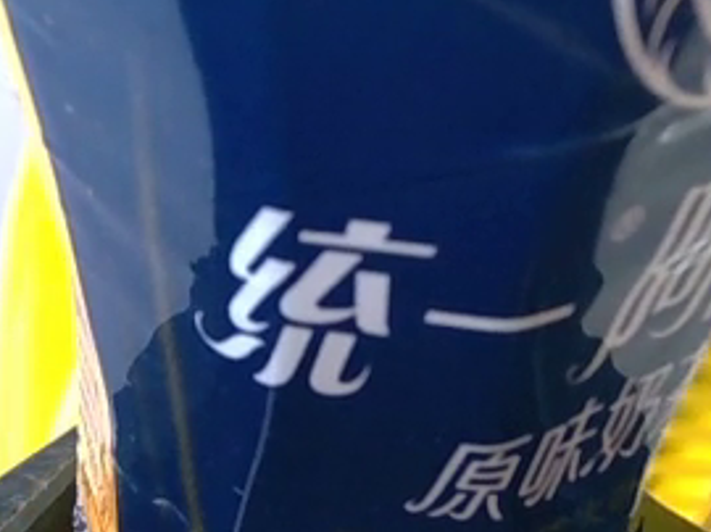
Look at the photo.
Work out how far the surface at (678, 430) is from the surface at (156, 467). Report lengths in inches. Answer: ~11.4 in.
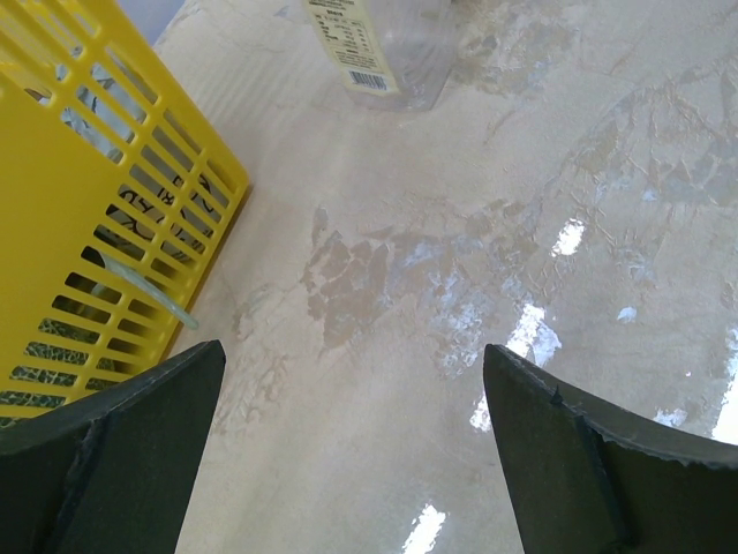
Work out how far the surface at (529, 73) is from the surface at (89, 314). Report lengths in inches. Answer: ~13.9 in.
